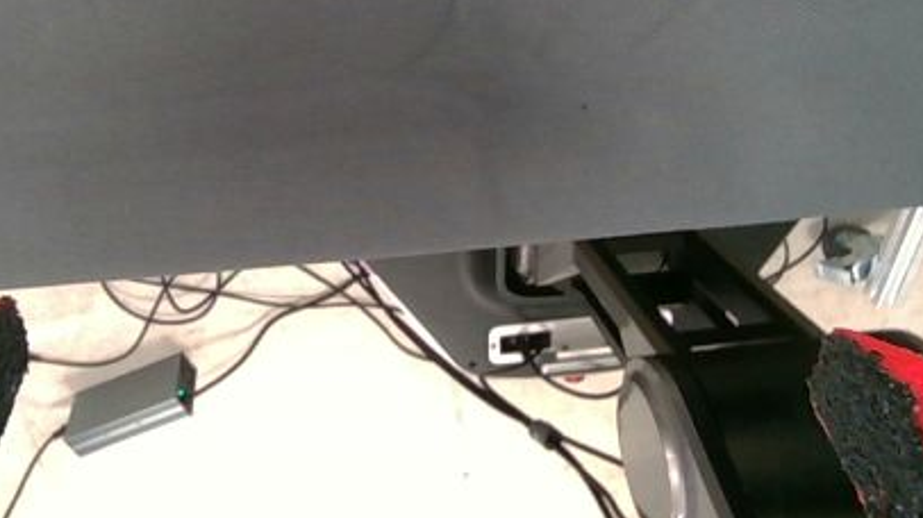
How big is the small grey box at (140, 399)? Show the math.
Actual span ≈ 21.9 cm
Opposite edges: (66, 428), (193, 380)
Span in the image = sqrt((193 - 66)^2 + (428 - 380)^2) = 136 px
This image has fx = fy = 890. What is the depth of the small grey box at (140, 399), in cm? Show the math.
Depth = focal length * actual span / span in the image = 890 * 21.9 / 136 = 143.3 cm
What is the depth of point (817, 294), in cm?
139.8
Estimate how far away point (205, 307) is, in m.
1.366
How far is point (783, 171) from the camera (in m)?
0.230
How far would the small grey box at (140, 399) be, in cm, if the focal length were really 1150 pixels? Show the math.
Depth = focal length * actual span / span in the image = 1150 * 21.9 / 136 = 185.2 cm
